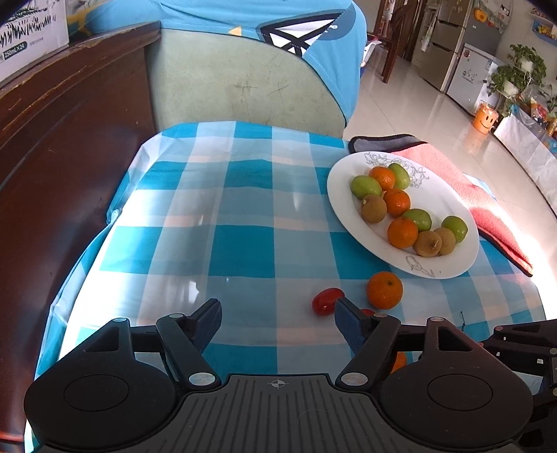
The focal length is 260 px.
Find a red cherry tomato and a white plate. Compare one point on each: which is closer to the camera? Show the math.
Red cherry tomato: at (323, 302), depth ≈ 19.1 cm
White plate: at (430, 194), depth ≈ 30.8 cm
Comparison: 19.1 < 30.8
Closer: red cherry tomato
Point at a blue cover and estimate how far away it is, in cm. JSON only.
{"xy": [323, 32], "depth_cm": 25.9}
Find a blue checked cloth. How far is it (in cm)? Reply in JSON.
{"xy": [223, 211], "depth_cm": 25.8}
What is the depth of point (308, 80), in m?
0.319
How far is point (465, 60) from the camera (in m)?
1.700
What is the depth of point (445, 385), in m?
0.049
